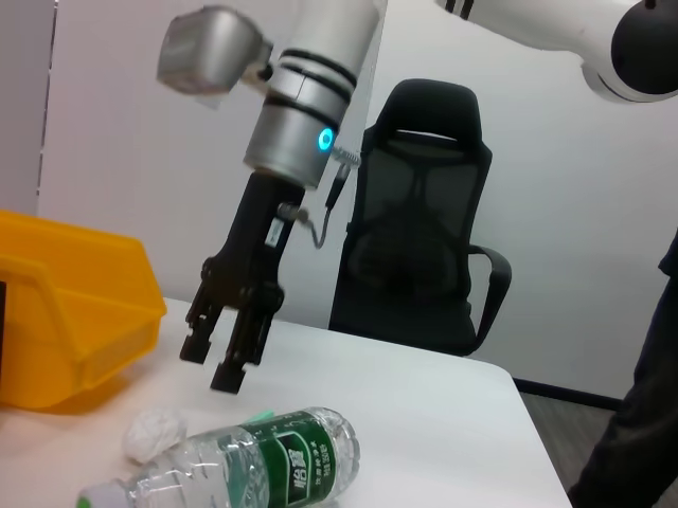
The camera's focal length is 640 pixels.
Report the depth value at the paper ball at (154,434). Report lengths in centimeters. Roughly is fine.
45 centimetres
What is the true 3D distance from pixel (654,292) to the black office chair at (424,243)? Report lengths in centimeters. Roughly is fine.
113 centimetres
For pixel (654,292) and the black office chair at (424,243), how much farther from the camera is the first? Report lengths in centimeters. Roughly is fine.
43 centimetres
